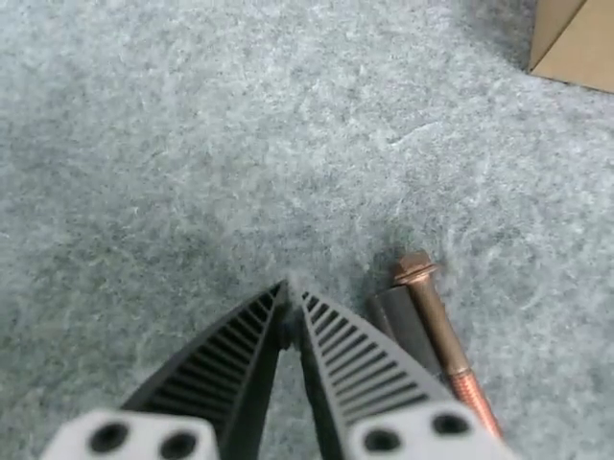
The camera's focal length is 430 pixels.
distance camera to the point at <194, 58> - 20 cm
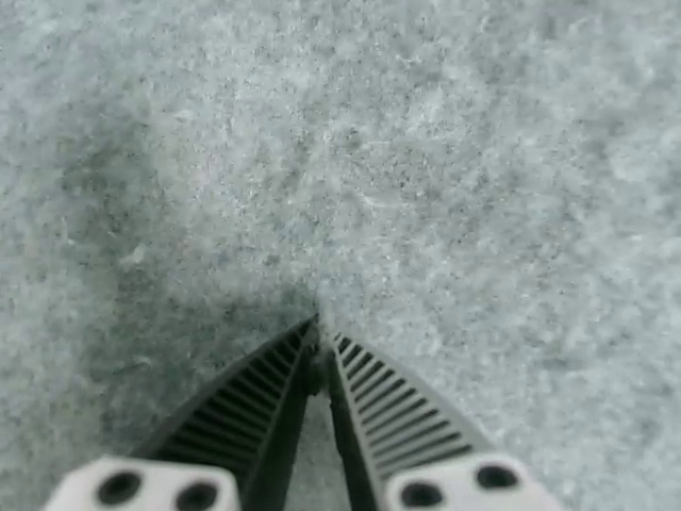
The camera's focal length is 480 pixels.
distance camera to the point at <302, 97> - 14 cm
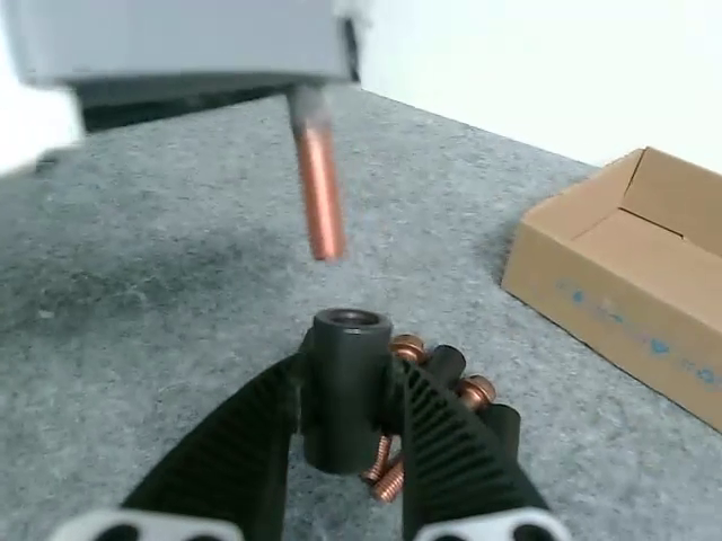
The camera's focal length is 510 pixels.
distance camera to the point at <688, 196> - 34 cm
